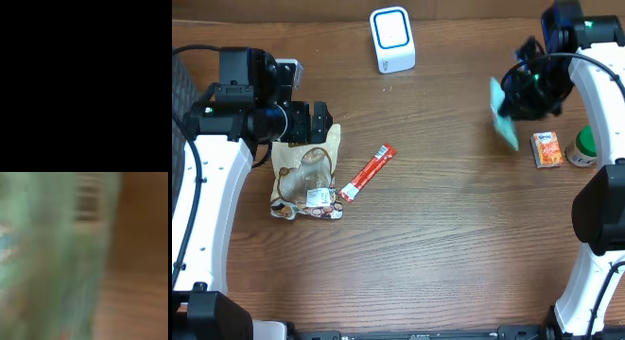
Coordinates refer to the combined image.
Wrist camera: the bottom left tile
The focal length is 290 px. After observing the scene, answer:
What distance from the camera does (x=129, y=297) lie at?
9.22 inches

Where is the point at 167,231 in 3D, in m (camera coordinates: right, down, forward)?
(0.052, -0.016, 0.214)

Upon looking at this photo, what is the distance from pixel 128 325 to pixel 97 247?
6.9 centimetres

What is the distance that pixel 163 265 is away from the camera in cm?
22.3

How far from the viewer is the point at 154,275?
22.6cm

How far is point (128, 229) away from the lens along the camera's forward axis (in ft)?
0.705

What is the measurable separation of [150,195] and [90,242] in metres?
0.048

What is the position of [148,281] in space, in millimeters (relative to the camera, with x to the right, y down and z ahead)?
(44, 18, 228)

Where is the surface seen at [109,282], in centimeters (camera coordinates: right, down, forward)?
(1.7, 2.0, 23.1)

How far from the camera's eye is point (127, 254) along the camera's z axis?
0.222 meters

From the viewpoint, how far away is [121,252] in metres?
0.221

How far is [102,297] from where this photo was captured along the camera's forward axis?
23.6 centimetres

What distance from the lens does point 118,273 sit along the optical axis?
22.7 cm

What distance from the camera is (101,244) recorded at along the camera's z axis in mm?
219
